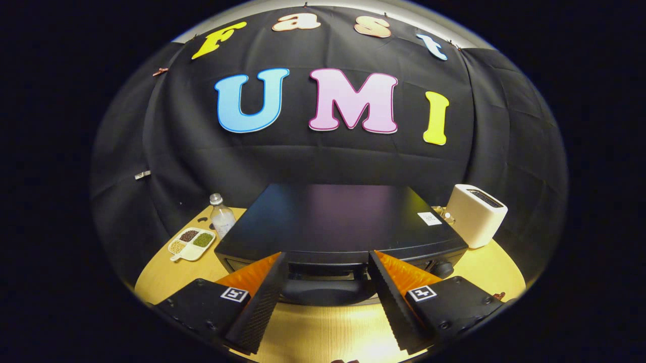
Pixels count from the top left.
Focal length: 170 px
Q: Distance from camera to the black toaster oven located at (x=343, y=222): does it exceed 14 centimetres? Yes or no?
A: yes
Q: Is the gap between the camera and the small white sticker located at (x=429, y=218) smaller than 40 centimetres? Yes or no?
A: yes
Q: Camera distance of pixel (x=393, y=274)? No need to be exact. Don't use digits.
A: nine centimetres
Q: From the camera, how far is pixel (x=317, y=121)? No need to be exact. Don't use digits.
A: fifty-seven centimetres
